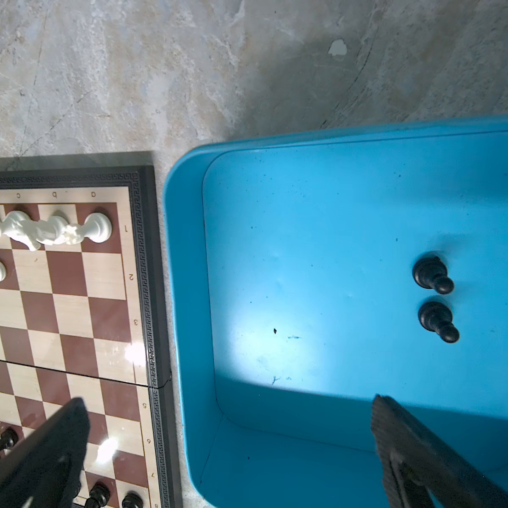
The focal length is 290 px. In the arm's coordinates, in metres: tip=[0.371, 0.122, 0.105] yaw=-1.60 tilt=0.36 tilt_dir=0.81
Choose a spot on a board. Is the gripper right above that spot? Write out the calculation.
Board: at (43, 337)
Spot straight below the gripper: (265, 299)
Error right in the image ~ -0.173 m
Error up in the image ~ -0.044 m
Image right, in the arm's axes = (cos(yaw), sin(yaw)) = (cos(-1.60), sin(-1.60)) = (-0.029, -1.000)
Image up, in the arm's axes = (-sin(yaw), cos(yaw)) = (1.000, -0.029)
Move = error right * image right + error up * image up = -0.173 * (-0.029, -1.000) + (-0.044) * (1.000, -0.029) = (-0.039, 0.174) m
Goal = tip + move = (0.371, 0.122) + (-0.039, 0.174) = (0.332, 0.296) m
Length of the move = sqrt((-0.039)**2 + 0.174**2) = 0.178 m
Lined up (within 0.02 m)? 0.178 >= 0.02, so no
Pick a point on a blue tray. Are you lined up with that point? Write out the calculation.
Blue tray: at (305, 219)
Spot straight below the gripper: (265, 299)
Error right in the image ~ 0.023 m
Error up in the image ~ 0.049 m
Image right, in the arm's axes = (cos(yaw), sin(yaw)) = (cos(-1.60), sin(-1.60)) = (-0.029, -1.000)
Image up, in the arm's axes = (-sin(yaw), cos(yaw)) = (1.000, -0.029)
Move = error right * image right + error up * image up = 0.023 * (-0.029, -1.000) + 0.049 * (1.000, -0.029) = (0.048, -0.024) m
Goal = tip + move = (0.371, 0.122) + (0.048, -0.024) = (0.419, 0.098) m
Length of the move = sqrt(0.048**2 + (-0.024)**2) = 0.054 m
Lined up (within 0.02 m)? 0.054 >= 0.02, so no
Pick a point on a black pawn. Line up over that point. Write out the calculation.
Black pawn: at (435, 314)
Spot straight below the gripper: (265, 299)
Error right in the image ~ 0.092 m
Error up in the image ~ 0.004 m
Image right, in the arm's axes = (cos(yaw), sin(yaw)) = (cos(-1.60), sin(-1.60)) = (-0.029, -1.000)
Image up, in the arm's axes = (-sin(yaw), cos(yaw)) = (1.000, -0.029)
Move = error right * image right + error up * image up = 0.092 * (-0.029, -1.000) + 0.004 * (1.000, -0.029) = (0.001, -0.092) m
Goal = tip + move = (0.371, 0.122) + (0.001, -0.092) = (0.372, 0.030) m
Length of the move = sqrt(0.001**2 + (-0.092)**2) = 0.092 m
Lined up already (within 0.02 m)? 0.092 >= 0.02, so no
